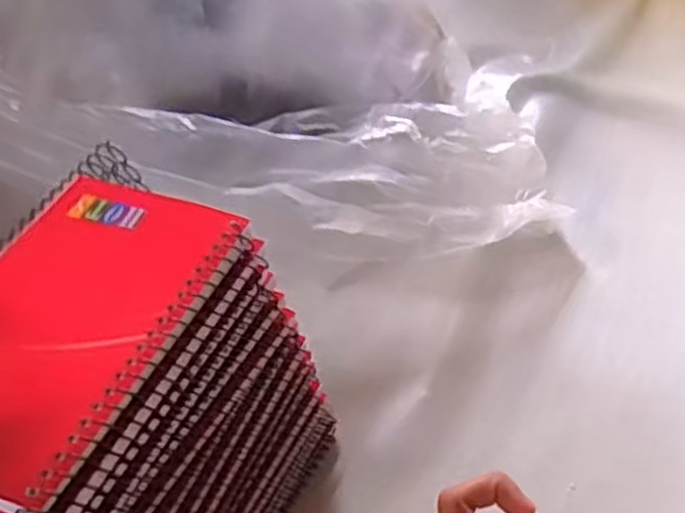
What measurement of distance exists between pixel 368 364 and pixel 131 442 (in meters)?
0.219

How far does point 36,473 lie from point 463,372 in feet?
0.921

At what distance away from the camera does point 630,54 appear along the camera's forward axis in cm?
66.2

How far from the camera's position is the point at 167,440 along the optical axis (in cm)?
29.2

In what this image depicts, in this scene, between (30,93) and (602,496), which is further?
(30,93)

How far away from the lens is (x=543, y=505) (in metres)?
0.385

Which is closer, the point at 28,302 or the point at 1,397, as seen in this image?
the point at 1,397

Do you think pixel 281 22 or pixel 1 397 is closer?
pixel 1 397

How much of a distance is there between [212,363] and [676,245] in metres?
0.375

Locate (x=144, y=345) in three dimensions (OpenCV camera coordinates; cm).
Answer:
(-6.8, 3.3, 27.0)

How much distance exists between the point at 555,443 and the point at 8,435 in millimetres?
293

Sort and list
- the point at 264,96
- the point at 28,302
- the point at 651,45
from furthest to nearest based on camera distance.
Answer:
the point at 651,45
the point at 264,96
the point at 28,302

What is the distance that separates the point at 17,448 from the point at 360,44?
391 millimetres

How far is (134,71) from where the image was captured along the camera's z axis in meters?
0.492

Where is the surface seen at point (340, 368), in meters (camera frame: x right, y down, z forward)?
(0.001, 0.074, 0.463)

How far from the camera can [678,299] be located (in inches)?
18.60

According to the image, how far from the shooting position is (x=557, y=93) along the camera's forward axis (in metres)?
0.619

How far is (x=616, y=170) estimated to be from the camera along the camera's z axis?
56.5cm

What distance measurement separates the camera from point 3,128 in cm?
49.0

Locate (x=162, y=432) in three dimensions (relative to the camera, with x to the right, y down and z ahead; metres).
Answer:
(-0.066, 0.069, 0.285)

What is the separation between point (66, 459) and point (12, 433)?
1.9cm

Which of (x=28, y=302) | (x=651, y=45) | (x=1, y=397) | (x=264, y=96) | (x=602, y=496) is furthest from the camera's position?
(x=651, y=45)

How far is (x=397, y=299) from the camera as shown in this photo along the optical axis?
0.506 metres
